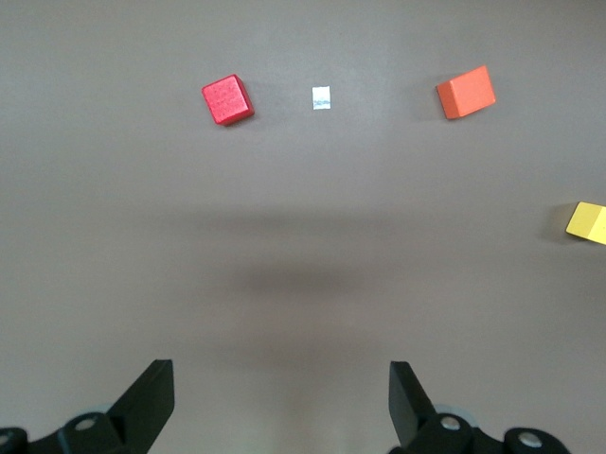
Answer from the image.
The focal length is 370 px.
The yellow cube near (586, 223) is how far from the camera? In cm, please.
53

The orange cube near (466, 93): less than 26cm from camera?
no

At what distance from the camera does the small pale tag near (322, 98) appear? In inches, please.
20

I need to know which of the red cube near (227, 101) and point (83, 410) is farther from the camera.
point (83, 410)

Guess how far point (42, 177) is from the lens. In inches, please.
21

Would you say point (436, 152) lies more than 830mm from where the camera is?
no

